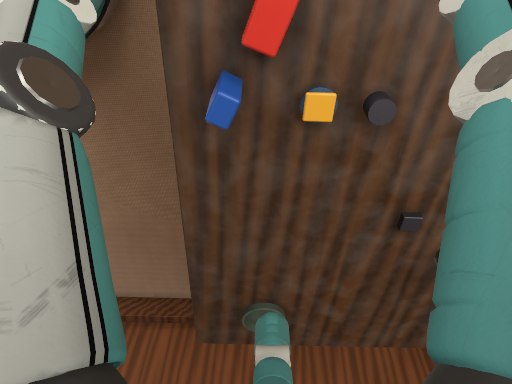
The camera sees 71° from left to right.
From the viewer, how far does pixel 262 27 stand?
0.398 meters

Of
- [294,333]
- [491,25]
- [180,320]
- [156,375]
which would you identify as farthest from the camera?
[180,320]

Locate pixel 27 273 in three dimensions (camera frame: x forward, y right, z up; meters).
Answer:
(0.043, -0.027, -0.010)

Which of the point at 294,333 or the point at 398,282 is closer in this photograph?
the point at 398,282

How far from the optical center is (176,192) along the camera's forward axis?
1.580m

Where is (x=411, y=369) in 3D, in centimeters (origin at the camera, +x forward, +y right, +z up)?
(180.9, 77.9, -88.9)

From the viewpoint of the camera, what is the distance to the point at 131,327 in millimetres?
1941

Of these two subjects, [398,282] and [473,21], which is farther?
[398,282]

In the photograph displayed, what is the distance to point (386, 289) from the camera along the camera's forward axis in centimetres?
71.9

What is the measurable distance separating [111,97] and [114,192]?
445mm

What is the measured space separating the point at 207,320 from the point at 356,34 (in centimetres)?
62.8

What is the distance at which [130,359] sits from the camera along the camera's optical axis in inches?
70.93

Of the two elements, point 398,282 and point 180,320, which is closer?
point 398,282

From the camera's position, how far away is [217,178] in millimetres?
558

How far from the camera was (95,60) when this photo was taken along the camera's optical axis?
1238 mm

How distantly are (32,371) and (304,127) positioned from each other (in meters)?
0.488

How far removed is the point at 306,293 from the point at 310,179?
0.281 metres

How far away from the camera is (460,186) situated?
0.053m

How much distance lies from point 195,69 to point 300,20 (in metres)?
0.141

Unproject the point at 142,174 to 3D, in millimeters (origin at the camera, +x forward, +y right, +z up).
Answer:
(1523, -479, 74)

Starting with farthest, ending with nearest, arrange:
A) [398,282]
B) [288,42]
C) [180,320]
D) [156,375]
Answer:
[180,320] → [156,375] → [398,282] → [288,42]

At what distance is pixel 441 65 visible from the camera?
45.2 centimetres

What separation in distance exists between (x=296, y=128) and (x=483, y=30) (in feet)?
1.460
